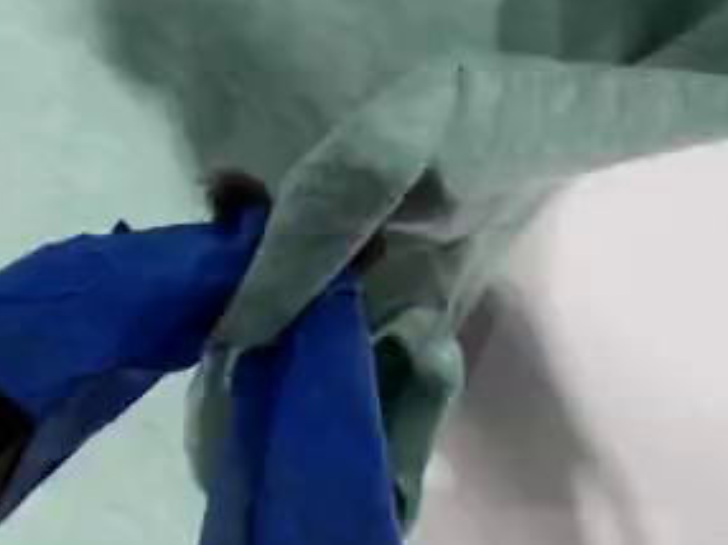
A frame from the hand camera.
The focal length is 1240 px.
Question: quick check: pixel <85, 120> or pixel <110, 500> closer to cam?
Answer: pixel <85, 120>

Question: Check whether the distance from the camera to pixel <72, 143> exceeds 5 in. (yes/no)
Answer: Yes.

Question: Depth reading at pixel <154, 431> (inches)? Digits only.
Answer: 11.5

